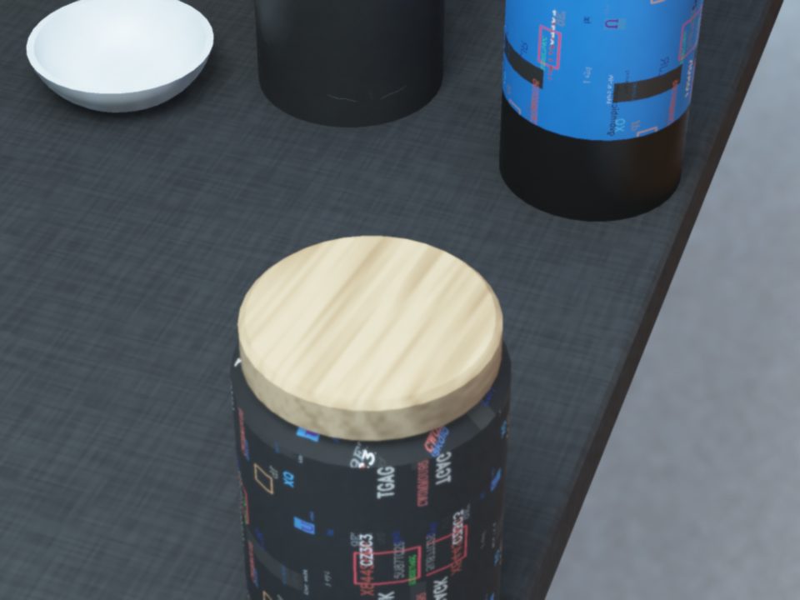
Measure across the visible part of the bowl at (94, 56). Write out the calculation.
Actual span ≈ 7.7 cm
Endpoints: (27, 56), (208, 56)
Span in pixels = 208 - 27 = 181 px
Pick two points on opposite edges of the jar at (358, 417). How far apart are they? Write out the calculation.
Actual span ≈ 7.7 cm
Endpoints: (233, 417), (508, 417)
Span in pixels = 508 - 233 = 275 px
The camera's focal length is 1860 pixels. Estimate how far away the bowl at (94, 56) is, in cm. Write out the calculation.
Distance = focal length * actual span / span in pixels = 1860 * 7.7 / 181 = 79.1 cm
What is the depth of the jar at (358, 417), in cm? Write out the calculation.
Distance = focal length * actual span / span in pixels = 1860 * 7.7 / 275 = 52.1 cm
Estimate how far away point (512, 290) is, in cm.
71.3
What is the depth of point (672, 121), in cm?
72.8
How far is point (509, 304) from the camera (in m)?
0.707
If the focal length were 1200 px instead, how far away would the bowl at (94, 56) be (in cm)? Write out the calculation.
Distance = focal length * actual span / span in pixels = 1200 * 7.7 / 181 = 51.0 cm
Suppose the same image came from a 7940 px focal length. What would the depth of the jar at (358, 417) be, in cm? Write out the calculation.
Distance = focal length * actual span / span in pixels = 7940 * 7.7 / 275 = 222.3 cm
